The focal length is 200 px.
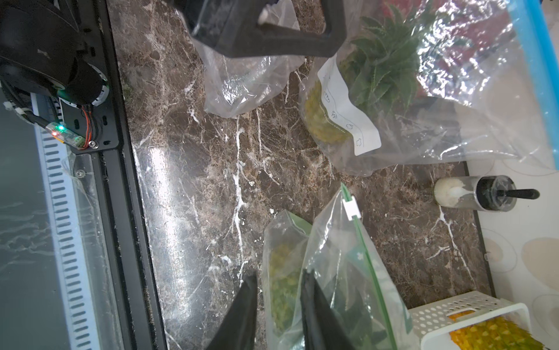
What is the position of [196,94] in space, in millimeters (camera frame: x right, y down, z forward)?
(-154, -139, 365)

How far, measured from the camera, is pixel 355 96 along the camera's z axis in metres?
0.227

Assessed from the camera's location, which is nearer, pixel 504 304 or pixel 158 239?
pixel 158 239

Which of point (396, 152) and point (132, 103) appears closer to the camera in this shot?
point (396, 152)

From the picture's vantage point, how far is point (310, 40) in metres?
0.107

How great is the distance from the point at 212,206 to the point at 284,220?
136 millimetres

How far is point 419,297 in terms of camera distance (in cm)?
43.2

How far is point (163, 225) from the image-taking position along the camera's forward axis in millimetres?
341

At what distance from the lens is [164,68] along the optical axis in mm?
358

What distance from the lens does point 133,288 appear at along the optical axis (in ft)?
1.081

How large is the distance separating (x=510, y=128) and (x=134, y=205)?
0.473 meters

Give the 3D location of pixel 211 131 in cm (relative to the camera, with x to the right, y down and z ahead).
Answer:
(-12.5, -7.4, 36.5)

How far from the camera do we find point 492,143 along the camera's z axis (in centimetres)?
16.3

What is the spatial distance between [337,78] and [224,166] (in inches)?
9.25

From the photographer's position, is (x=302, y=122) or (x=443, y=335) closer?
(x=302, y=122)

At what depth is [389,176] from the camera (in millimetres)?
437

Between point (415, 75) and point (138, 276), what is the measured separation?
45.9 cm
